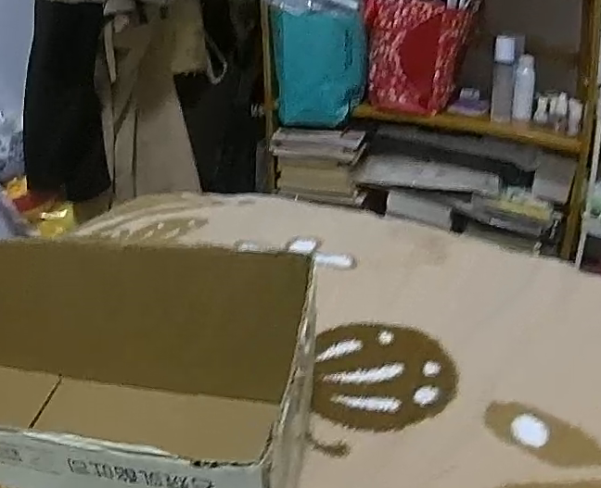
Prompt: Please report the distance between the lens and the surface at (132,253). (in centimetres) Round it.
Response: 31 cm

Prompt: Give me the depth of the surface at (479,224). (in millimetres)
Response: 1225 mm

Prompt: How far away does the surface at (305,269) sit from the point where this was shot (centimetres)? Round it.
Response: 30 cm

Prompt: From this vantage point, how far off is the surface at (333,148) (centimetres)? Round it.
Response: 123 cm

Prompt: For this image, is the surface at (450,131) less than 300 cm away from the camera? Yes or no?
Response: yes

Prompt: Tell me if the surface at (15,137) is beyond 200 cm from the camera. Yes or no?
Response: no

